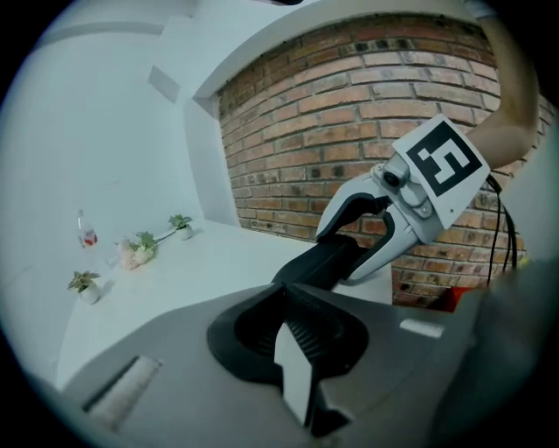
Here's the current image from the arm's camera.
Query: Please tell me whether the spot at pixel (262, 202) or the spot at pixel (316, 131) is farther from the camera.
Result: the spot at pixel (262, 202)
Query: Please tell me whether the spot at pixel (223, 135) or the spot at pixel (313, 255) is farther from the camera.
Result: the spot at pixel (223, 135)
Query: Please tell me whether the spot at pixel (273, 207) or the spot at pixel (320, 150) is farther from the camera.
Result: the spot at pixel (273, 207)
Query: Using depth, how far is the spot at pixel (320, 150) from the spot at pixel (223, 135), in cm?
Result: 54.1 centimetres
